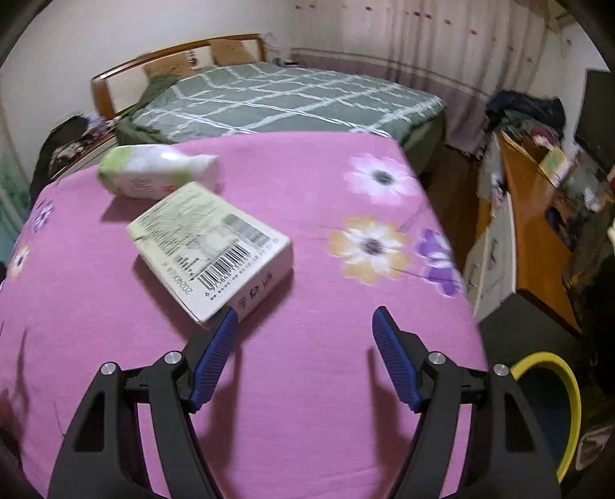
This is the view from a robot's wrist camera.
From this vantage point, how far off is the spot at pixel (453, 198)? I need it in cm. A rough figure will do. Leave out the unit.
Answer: 156
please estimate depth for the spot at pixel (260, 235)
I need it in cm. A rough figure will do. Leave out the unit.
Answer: 14
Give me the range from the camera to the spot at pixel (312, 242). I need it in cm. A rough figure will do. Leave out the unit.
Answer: 18
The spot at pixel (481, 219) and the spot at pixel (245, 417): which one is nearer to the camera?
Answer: spot at pixel (245, 417)
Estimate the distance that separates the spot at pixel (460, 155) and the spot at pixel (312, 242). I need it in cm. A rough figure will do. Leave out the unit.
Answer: 275
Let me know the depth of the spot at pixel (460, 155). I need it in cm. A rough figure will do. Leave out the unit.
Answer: 208
